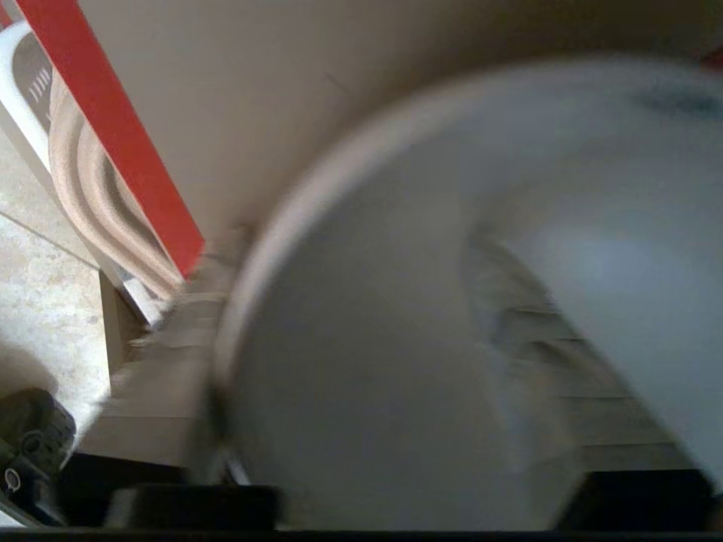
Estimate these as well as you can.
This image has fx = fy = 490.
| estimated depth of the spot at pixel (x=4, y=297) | 56.9 centimeters |
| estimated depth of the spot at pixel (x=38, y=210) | 54.4 centimeters |
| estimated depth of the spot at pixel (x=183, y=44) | 10.0 centimeters |
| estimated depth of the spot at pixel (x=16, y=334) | 59.7 centimeters |
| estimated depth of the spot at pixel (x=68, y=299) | 61.1 centimeters |
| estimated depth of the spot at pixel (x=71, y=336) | 63.6 centimeters |
